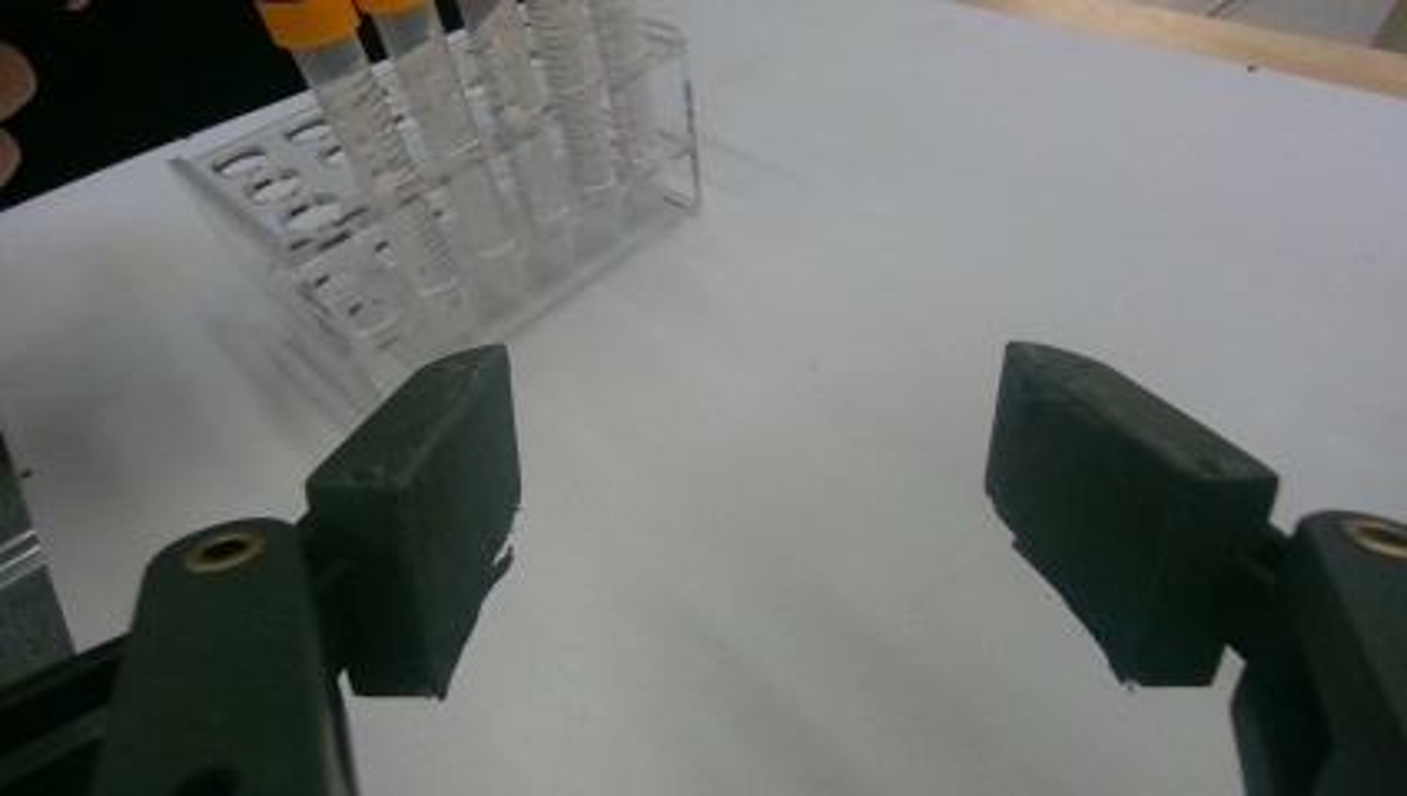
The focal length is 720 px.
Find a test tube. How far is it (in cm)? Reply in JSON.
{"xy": [443, 121], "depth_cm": 21.2}
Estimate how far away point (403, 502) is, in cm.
7.0
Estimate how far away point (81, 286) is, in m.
0.307
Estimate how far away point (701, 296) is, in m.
0.266
